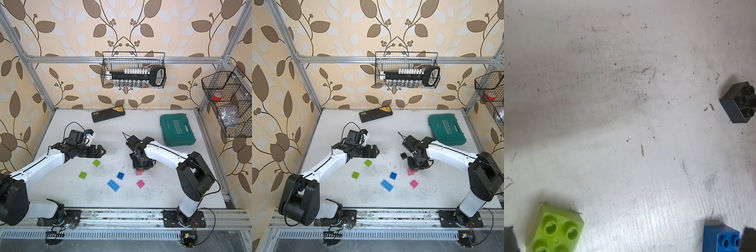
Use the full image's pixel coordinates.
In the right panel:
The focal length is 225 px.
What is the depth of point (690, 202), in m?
0.233
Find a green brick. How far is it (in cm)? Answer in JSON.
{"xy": [556, 236], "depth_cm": 16.1}
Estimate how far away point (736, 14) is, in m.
0.276
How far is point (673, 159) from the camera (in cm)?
22.8
